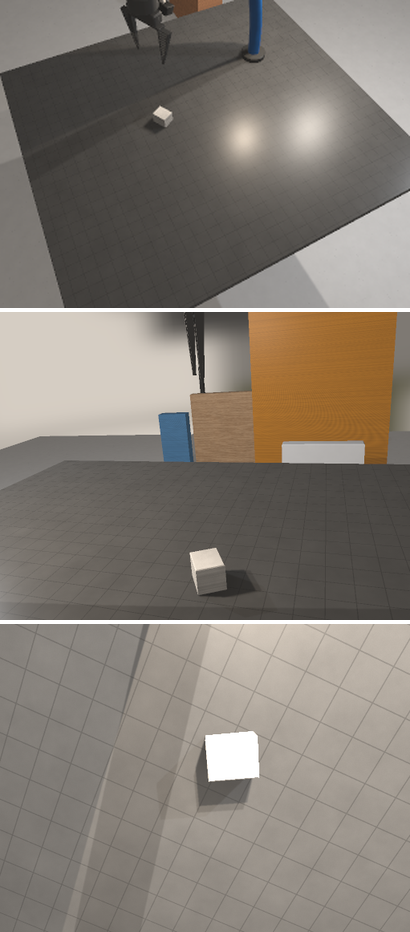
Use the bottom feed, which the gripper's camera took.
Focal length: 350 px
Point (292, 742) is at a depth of 37 centimetres.
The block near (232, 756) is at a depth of 34 centimetres.
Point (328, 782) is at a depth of 38 centimetres.
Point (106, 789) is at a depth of 39 centimetres.
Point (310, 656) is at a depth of 35 centimetres.
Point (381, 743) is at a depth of 37 centimetres.
